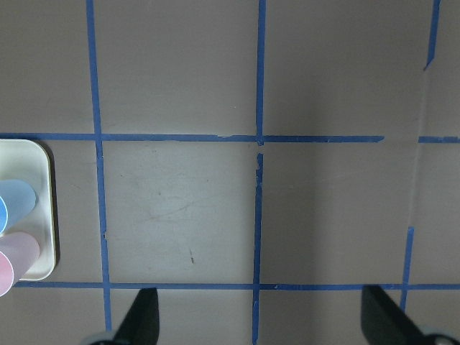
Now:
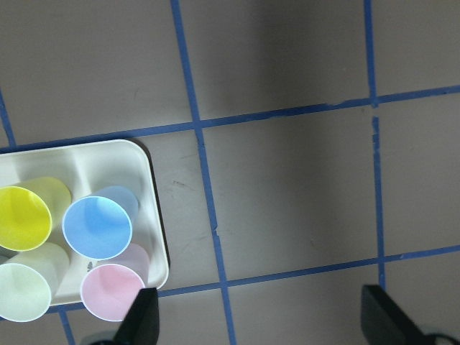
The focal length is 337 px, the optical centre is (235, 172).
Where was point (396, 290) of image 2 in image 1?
[269, 318]
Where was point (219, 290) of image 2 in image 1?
[102, 290]
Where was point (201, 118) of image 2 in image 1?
[102, 131]
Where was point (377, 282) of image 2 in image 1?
[251, 307]
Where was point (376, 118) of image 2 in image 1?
[261, 155]
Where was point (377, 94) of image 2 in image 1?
[263, 133]
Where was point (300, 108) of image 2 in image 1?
[191, 137]
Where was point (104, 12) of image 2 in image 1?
[28, 29]
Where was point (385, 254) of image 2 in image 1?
[260, 282]
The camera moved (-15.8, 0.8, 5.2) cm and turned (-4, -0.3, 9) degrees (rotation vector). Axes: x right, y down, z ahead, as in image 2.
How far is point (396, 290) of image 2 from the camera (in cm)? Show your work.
In image 1: (269, 318)
Lens distortion: small
Without the rotation = (269, 318) rotated by (4, 0.3, -9) degrees = (290, 284)
Parallax in x = 290 − 396 = -106 px
Pixels from centre = 290 − 235 = 55 px
Depth = (focal length × move right − pixels from centre × move ahead) ÷ parallax = (337 × (-15.8) − 55 × 5.2) ÷ (-106) = (-5324.6 − 286) ÷ (-106) = -5610.6 ÷ (-106) = 52.9 cm
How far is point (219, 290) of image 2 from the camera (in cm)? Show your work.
In image 1: (102, 290)
Lens distortion: small
Without the rotation = (102, 290) rotated by (4, 0.3, -9) degrees = (125, 283)
Parallax in x = 125 − 219 = -94 px
Pixels from centre = 125 − 235 = -110 px
Depth = (focal length × move right − pixels from centre × move ahead) ÷ parallax = (337 × (-15.8) − (-110) × 5.2) ÷ (-94) = (-5324.6 − (-572)) ÷ (-94) = -4752.6 ÷ (-94) = 50.6 cm
